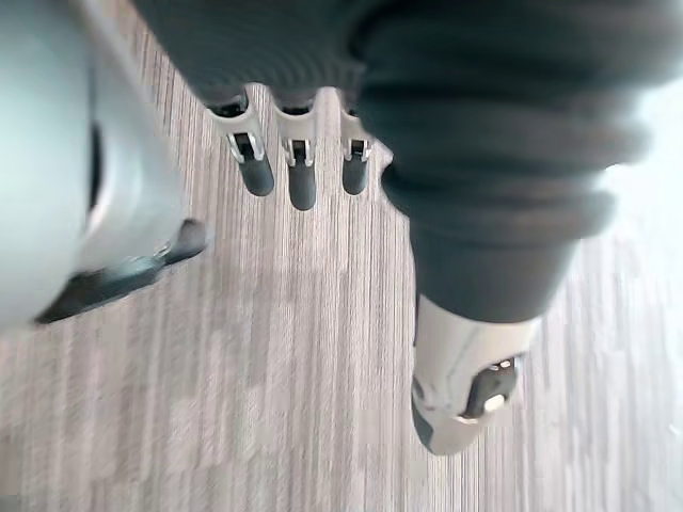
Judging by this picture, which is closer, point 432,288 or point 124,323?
point 432,288

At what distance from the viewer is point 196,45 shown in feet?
0.23

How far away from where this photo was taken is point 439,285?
0.07 meters

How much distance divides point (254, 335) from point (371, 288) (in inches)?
10.36

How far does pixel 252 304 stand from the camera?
0.58 metres

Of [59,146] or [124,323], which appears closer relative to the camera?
[59,146]

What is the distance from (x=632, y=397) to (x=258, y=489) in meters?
1.35

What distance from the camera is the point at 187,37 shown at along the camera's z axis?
0.07 m

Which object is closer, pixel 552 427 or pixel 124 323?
pixel 124 323

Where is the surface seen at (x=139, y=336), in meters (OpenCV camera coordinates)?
(-0.317, 0.109, 0.490)

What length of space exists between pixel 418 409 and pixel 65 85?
0.15 m

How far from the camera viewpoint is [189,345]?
20.49 inches

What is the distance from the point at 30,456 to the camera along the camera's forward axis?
16.55 inches

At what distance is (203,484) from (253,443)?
0.09 metres

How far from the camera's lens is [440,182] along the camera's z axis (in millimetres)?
61

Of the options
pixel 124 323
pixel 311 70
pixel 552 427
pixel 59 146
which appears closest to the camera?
pixel 311 70

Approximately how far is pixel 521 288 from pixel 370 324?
0.65 meters

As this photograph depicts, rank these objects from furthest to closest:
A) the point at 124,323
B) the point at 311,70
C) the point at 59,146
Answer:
1. the point at 124,323
2. the point at 59,146
3. the point at 311,70

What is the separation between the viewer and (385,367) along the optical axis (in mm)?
704

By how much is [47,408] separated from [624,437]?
5.261ft

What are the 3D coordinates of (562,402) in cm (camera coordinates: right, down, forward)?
(64.0, 41.4, 96.9)

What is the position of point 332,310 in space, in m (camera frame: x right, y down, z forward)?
(-0.035, 0.094, 0.655)

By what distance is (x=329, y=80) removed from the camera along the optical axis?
0.07 meters
